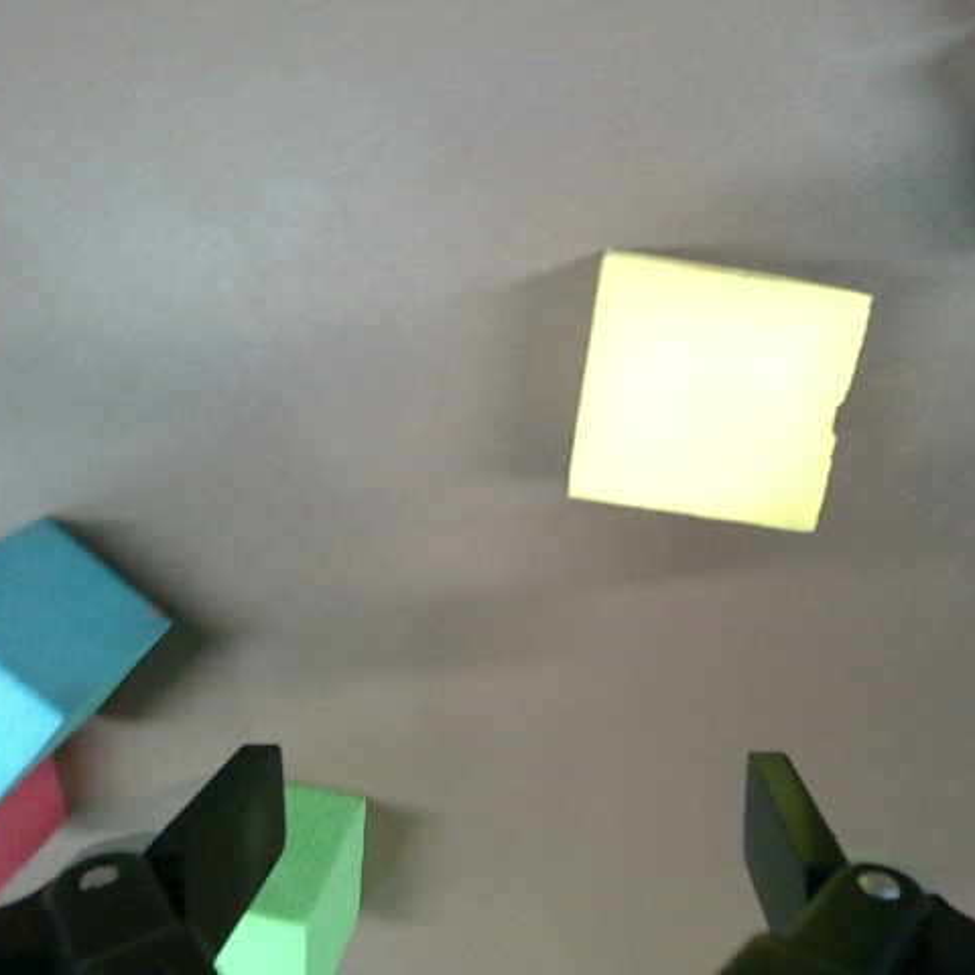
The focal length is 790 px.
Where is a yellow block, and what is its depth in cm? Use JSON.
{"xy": [718, 366], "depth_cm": 18.5}
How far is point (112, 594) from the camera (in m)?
0.276
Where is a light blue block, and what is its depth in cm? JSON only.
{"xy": [27, 630], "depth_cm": 24.2}
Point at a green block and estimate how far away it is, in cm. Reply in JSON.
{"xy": [299, 923], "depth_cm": 25.1}
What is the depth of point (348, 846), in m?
0.290
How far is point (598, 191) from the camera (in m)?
0.230
